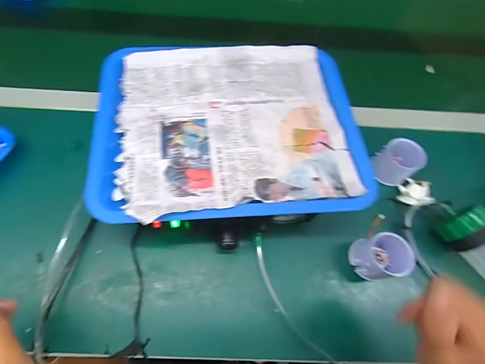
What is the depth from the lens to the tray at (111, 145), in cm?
35.8
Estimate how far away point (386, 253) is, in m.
0.332
